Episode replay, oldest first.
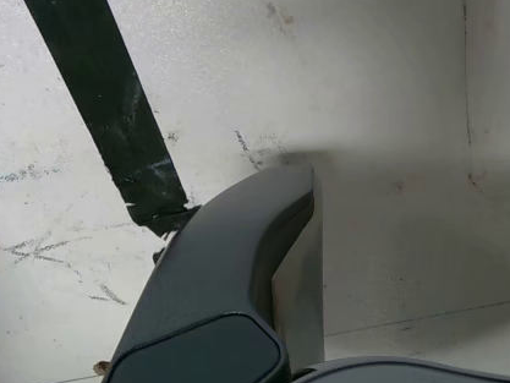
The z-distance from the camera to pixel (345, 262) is 0.169 m.
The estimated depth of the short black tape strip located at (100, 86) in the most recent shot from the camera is 0.139 m.
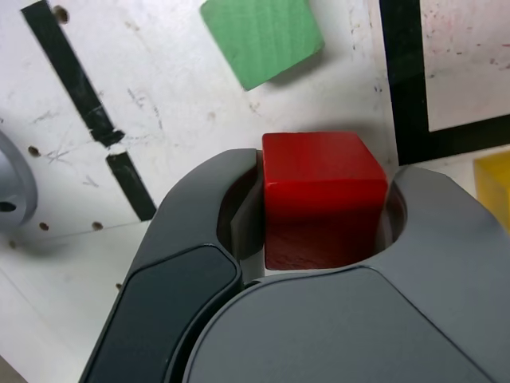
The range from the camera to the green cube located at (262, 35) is 0.134 m.
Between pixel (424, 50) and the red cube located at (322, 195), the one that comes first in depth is the red cube located at (322, 195).
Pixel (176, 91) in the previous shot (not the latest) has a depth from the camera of 0.139 m.
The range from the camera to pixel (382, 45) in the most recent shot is 0.161 m.
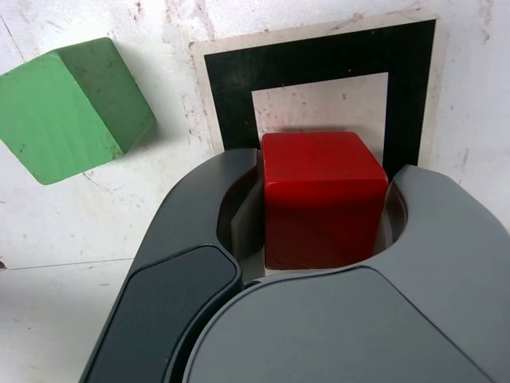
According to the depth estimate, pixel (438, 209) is 0.078 m from the camera.
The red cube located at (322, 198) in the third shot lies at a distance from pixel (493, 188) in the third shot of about 0.123 m.
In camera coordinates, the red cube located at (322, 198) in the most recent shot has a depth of 0.101 m.
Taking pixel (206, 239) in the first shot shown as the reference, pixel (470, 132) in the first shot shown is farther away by 0.052 m.
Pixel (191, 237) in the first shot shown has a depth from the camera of 0.093 m.
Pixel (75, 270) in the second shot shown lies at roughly 0.289 m from the camera.
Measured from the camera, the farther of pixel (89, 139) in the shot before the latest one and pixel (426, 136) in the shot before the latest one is pixel (89, 139) in the shot before the latest one.
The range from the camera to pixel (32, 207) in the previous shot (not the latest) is 0.253 m.
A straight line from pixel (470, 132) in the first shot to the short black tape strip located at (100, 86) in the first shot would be 0.109 m long.
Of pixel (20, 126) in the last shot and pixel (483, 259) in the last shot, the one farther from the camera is pixel (20, 126) in the last shot.
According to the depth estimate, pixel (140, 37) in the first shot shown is 0.132 m from the camera.
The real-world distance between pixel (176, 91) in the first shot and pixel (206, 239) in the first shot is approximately 0.062 m.
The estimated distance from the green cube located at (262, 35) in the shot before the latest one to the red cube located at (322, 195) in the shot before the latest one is 0.081 m.
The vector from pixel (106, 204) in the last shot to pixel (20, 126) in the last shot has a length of 0.071 m.
